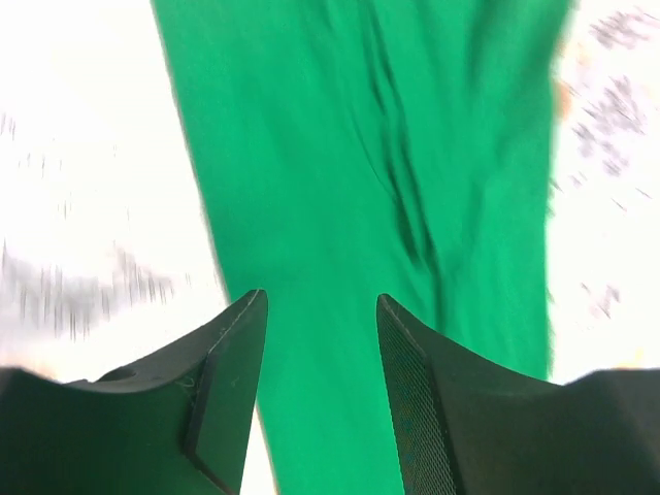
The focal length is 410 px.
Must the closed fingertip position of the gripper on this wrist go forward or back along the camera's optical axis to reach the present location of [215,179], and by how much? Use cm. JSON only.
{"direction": "forward", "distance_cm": 3.2}

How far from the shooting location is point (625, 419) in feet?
0.103

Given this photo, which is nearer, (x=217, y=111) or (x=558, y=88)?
(x=217, y=111)

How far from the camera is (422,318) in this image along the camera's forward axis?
254 mm

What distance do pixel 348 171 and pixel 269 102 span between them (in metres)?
0.052

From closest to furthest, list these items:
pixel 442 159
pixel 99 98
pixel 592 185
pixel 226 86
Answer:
1. pixel 99 98
2. pixel 226 86
3. pixel 442 159
4. pixel 592 185

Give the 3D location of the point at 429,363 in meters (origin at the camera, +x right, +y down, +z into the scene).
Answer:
(0.022, 0.023, 0.082)

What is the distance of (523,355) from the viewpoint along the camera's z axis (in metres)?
0.318

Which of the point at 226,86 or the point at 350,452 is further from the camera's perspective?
the point at 350,452

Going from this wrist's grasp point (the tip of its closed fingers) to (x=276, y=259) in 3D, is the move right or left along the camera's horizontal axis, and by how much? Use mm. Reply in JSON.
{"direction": "left", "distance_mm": 21}

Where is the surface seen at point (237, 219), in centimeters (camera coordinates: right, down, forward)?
(-3.9, -1.5, 19.0)

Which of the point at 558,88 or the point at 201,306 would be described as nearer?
the point at 201,306

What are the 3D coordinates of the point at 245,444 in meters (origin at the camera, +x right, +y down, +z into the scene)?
(-0.022, 0.056, 0.117)

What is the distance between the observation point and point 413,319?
112 millimetres

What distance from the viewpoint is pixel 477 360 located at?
3.35 inches

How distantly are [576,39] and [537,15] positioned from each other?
0.047 meters

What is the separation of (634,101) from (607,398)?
40.6 cm

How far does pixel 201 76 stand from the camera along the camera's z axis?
0.558 feet

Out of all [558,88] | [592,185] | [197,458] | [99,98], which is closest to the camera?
[197,458]

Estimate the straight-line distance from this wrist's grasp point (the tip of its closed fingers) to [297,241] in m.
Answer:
0.061

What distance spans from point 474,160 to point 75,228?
0.720 ft

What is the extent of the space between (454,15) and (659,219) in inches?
12.74

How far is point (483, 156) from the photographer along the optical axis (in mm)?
254

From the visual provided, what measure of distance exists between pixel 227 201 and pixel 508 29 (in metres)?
0.206

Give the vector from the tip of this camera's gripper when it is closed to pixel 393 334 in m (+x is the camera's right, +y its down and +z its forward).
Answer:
(0.021, 0.005, -0.040)

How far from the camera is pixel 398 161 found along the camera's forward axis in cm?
22.4

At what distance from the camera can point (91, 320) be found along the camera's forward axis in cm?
16.8
